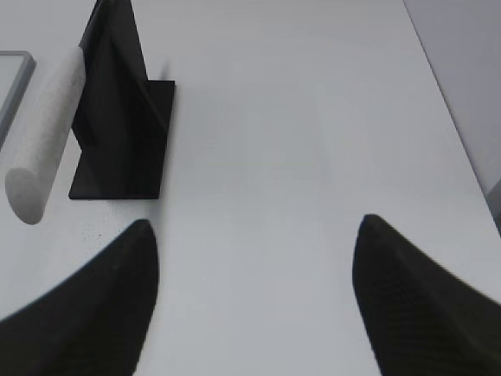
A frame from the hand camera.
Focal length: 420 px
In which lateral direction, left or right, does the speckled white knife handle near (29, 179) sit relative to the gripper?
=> Left.
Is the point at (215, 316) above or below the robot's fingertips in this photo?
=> Below.
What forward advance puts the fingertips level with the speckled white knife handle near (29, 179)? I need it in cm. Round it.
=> Approximately 11 cm.
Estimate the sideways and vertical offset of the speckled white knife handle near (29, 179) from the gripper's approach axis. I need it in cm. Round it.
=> Left 12 cm, down 3 cm.
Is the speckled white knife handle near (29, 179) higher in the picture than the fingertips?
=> Yes.
